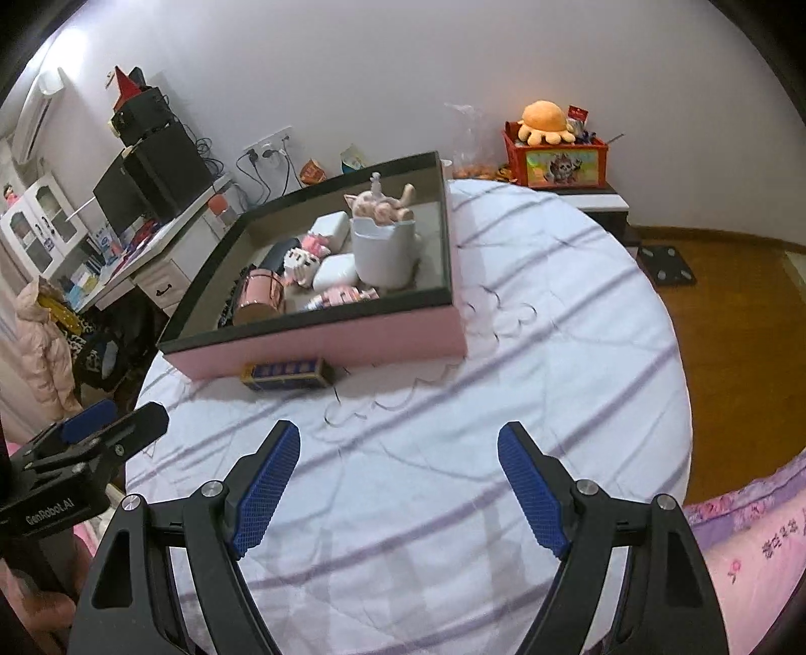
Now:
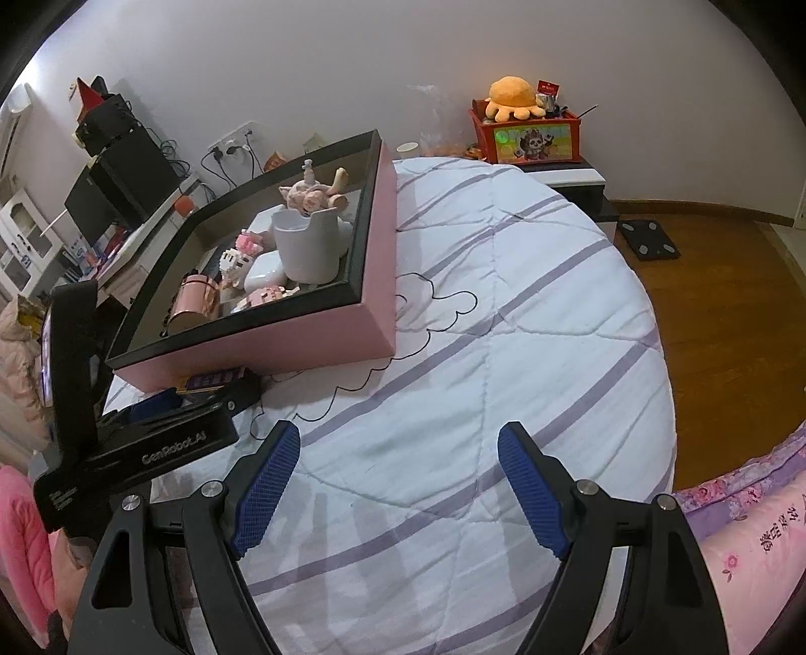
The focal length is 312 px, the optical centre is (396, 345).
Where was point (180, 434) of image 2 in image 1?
moved
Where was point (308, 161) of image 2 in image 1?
[375, 174]
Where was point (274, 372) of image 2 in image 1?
[349, 365]
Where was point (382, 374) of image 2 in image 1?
[456, 369]
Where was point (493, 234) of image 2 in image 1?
[546, 256]
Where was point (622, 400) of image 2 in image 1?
[652, 397]
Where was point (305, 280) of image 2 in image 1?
[376, 284]
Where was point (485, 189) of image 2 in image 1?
[535, 215]
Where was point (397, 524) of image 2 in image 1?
[472, 497]
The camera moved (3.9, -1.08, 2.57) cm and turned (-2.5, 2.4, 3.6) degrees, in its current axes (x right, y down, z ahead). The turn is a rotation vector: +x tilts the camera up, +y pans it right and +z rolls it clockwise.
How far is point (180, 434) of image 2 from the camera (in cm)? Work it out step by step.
Same point in image 1: it moved, so can't triangulate
Depth by eye ≈ 11.7 cm
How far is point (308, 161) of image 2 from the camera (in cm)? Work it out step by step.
Same point in image 1: (375, 174)
Lens distortion: too large to triangulate
Depth by eye ≈ 24.4 cm
